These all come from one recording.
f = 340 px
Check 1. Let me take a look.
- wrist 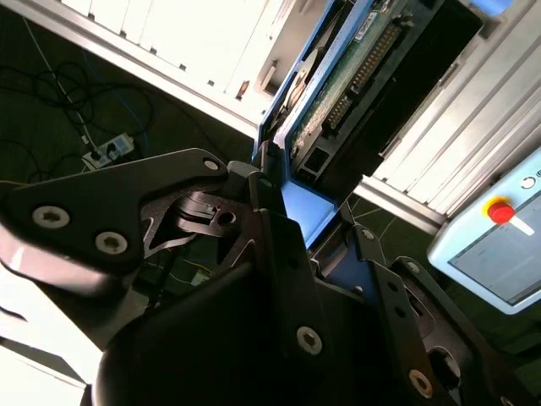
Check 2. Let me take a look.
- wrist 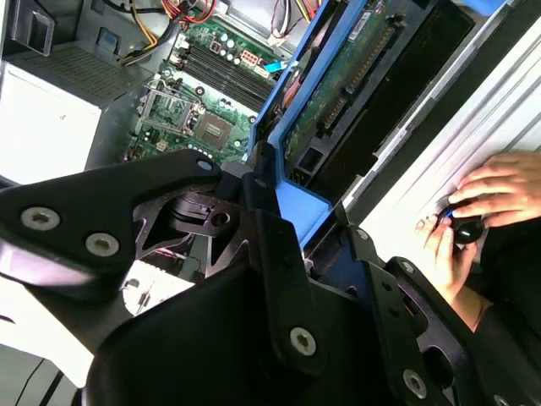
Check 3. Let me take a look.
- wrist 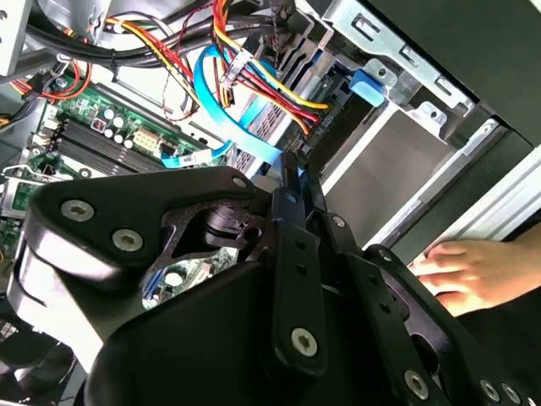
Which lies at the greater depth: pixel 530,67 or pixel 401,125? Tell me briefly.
Farther: pixel 401,125
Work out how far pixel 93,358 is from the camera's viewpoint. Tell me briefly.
6.7 centimeters from the camera.
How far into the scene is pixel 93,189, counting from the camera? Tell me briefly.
About 7.8 centimeters.
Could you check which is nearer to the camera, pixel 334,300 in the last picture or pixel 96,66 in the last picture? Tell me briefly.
Going with pixel 334,300 in the last picture.
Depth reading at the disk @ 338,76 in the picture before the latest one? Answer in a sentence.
I'd estimate 13.0 centimeters.
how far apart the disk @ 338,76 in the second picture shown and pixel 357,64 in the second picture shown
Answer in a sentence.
I get 1.1 centimeters.
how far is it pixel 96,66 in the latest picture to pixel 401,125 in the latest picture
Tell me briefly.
24.9 centimeters or so.
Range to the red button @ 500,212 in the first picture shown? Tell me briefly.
Looks like 44.6 centimeters.
